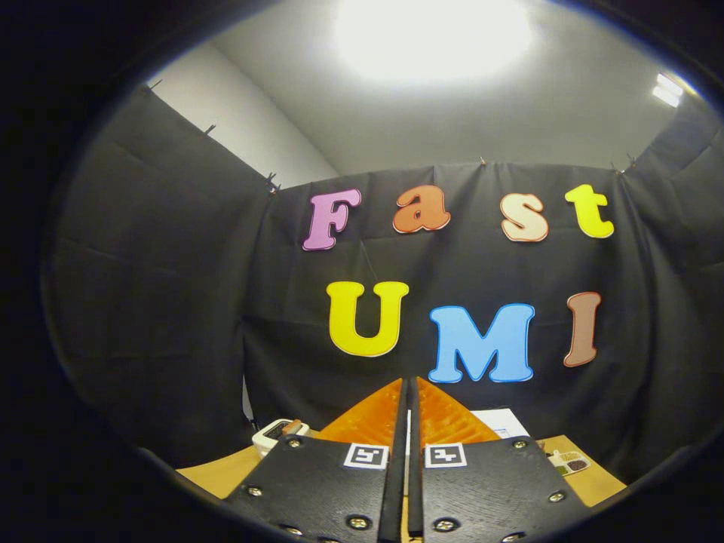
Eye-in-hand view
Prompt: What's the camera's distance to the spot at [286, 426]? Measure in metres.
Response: Somewhere near 0.634 m.

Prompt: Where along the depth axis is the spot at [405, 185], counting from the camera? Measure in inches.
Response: It's about 38.5 in away.

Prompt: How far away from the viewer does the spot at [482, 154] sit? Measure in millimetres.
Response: 1946 mm from the camera.

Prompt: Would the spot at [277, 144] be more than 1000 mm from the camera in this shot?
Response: Yes.

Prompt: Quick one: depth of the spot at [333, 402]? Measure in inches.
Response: The camera is 32.1 in from the spot at [333, 402].

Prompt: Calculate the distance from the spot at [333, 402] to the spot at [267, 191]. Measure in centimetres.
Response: It's about 120.9 cm.

